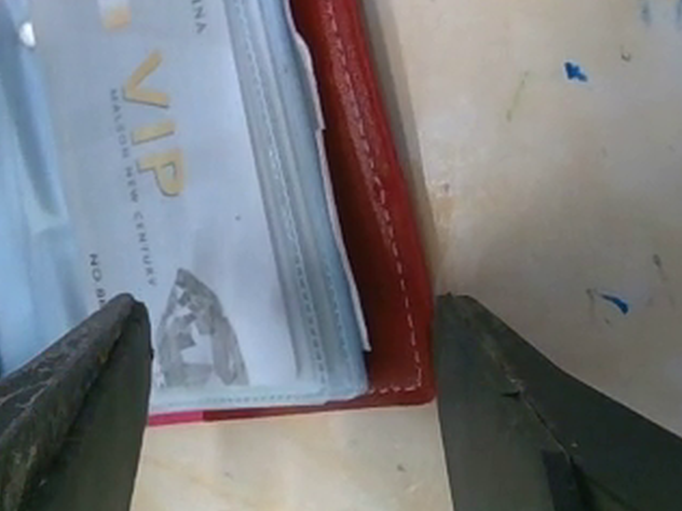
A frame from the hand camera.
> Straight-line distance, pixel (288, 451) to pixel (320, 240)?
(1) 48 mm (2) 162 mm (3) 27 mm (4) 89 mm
1
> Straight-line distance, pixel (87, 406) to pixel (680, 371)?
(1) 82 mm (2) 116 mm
1
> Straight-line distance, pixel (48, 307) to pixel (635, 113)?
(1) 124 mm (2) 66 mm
1
